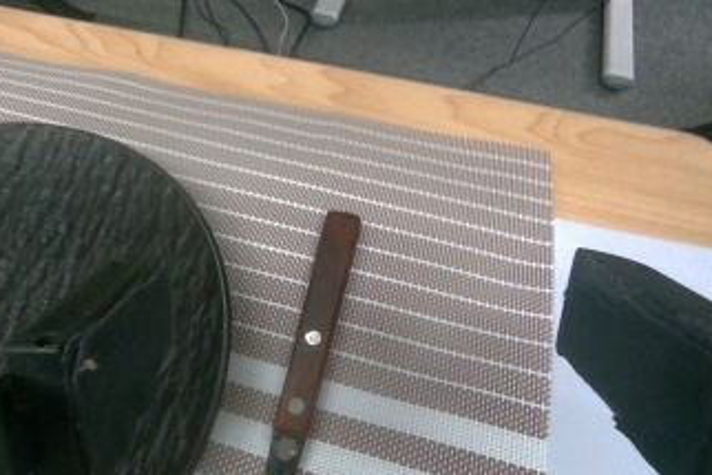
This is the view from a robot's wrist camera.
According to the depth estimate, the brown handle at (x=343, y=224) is 21.4cm from the camera.
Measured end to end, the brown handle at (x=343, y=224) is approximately 9.6cm.
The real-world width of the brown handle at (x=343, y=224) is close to 1.4cm.
